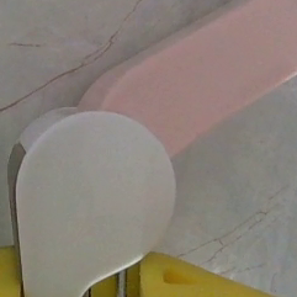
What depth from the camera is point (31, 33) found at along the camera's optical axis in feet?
0.318

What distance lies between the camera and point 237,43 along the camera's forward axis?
90 mm

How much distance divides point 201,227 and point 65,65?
4.9 centimetres

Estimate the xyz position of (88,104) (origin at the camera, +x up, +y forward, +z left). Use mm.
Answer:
(8, 89, 11)

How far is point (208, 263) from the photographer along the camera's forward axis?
0.118 meters

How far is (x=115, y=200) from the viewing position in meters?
0.077

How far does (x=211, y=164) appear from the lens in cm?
11.6

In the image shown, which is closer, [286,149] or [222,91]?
[222,91]

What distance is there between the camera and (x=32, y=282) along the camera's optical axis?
74 mm

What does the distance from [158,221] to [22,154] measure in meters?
0.024

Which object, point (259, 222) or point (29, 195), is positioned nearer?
point (29, 195)

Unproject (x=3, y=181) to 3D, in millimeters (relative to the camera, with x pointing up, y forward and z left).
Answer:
(-7, 98, 30)

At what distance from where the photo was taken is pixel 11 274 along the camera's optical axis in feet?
0.263

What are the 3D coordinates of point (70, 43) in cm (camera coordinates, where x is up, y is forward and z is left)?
(2.2, 10.0, 1.6)

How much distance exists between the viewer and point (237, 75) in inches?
3.58

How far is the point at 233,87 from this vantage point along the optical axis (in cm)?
9.1

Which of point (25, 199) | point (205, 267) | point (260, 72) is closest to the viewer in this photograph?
point (25, 199)

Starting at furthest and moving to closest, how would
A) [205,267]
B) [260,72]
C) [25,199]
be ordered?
[205,267] > [260,72] > [25,199]

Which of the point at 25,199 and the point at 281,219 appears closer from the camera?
the point at 25,199

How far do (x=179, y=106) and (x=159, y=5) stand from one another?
0.032 m

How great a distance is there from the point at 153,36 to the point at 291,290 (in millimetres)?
71

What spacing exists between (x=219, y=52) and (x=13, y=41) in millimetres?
41

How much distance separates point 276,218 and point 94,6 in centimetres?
6.7
